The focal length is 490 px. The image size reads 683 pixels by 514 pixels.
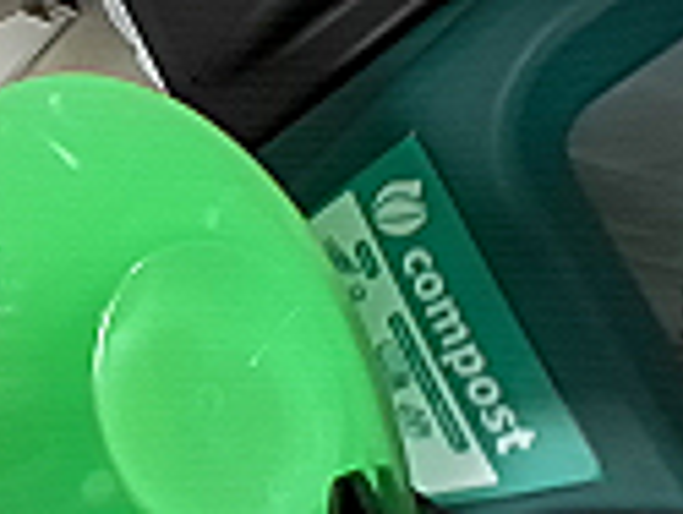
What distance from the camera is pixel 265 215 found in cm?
10.7

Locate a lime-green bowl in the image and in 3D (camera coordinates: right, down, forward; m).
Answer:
[101, 308], at (-0.089, 0.019, 0.177)

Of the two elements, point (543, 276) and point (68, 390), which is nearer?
point (543, 276)

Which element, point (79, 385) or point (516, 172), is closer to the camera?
point (516, 172)

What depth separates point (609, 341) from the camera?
11.5 centimetres

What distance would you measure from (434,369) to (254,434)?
60 millimetres

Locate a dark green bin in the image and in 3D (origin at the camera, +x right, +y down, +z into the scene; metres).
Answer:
(614, 205), at (0.071, -0.014, 0.135)

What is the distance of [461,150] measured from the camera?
12.4 centimetres

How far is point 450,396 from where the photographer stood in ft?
0.442

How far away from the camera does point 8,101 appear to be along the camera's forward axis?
12.4 cm

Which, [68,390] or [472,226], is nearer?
[472,226]

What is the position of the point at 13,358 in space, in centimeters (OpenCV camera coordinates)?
(-11.6, 3.6, 16.6)

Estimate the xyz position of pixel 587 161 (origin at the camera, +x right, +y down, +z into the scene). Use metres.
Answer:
(0.063, -0.025, 0.134)

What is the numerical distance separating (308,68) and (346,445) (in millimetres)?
115

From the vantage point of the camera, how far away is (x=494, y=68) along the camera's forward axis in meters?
0.117

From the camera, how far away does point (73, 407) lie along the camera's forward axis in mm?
176

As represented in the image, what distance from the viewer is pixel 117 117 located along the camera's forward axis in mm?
117

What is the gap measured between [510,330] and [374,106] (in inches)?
2.70

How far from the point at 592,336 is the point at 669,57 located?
68mm
